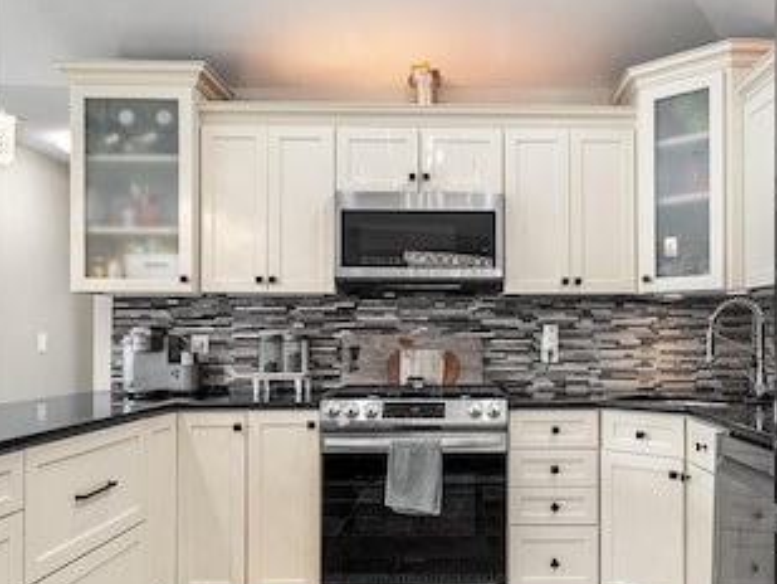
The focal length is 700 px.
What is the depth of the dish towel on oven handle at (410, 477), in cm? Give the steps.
Opposite edges: (413, 438), (413, 516)
True size ≈ 31.6 cm
Apparent size = 516 - 438 = 78 px
Depth = focal length × true size / apparent size = 700 × 31.6 / 78 = 283.6 cm
